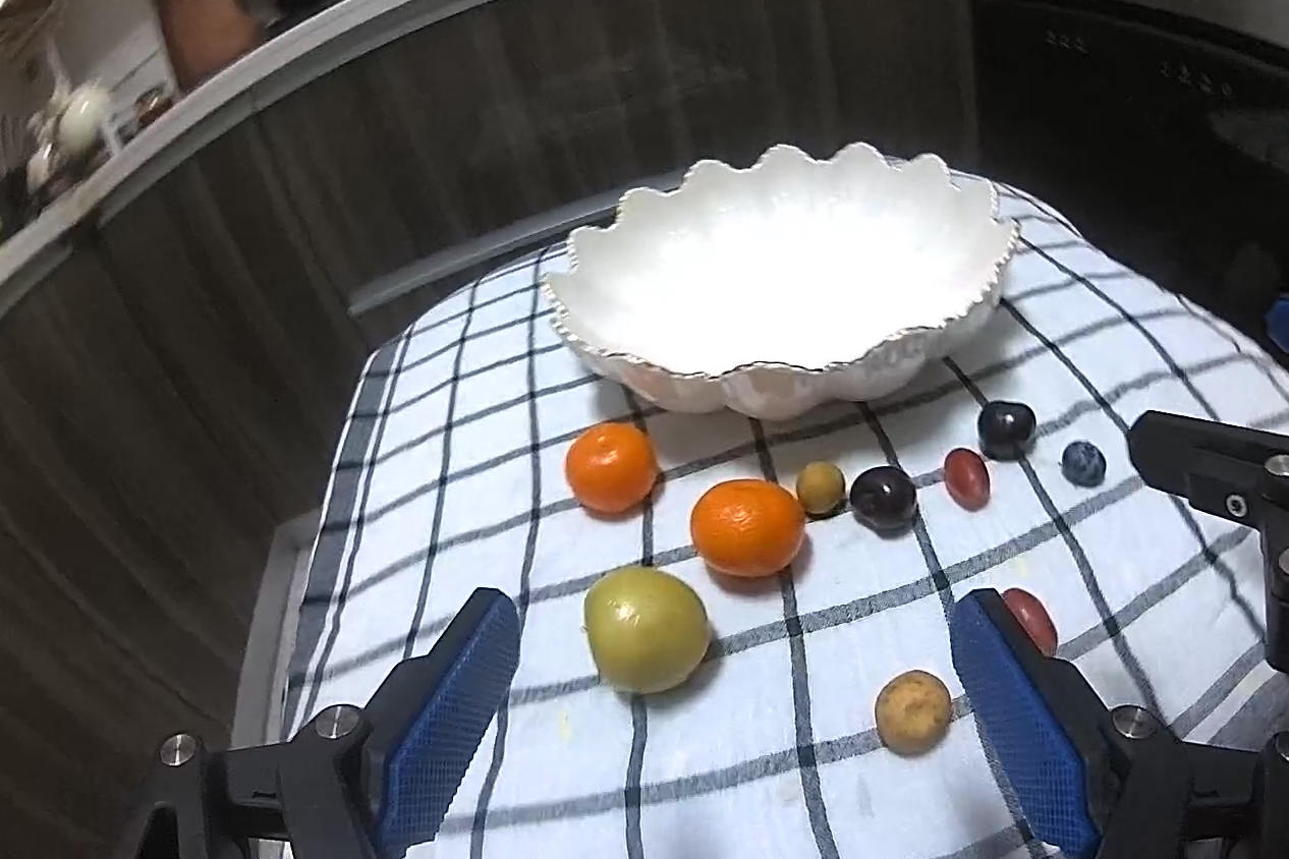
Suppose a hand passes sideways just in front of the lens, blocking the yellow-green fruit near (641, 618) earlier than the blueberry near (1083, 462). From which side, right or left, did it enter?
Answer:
left
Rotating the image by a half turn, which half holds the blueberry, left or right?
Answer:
left
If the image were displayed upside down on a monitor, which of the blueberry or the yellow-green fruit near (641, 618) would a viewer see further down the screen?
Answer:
the blueberry
